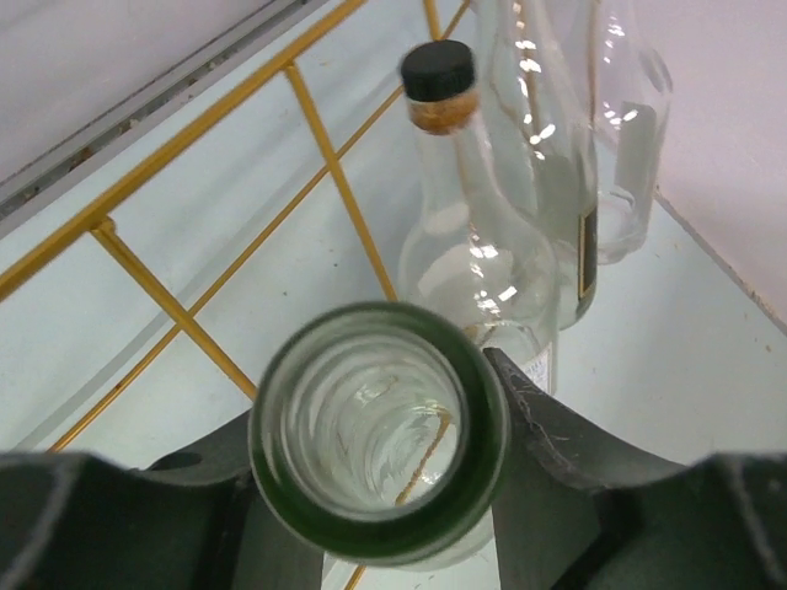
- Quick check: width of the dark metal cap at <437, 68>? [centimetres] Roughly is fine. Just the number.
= 3
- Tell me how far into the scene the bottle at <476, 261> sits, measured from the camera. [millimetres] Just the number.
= 258
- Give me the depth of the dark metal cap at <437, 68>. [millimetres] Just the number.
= 189
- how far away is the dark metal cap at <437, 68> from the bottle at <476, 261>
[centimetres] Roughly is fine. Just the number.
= 10
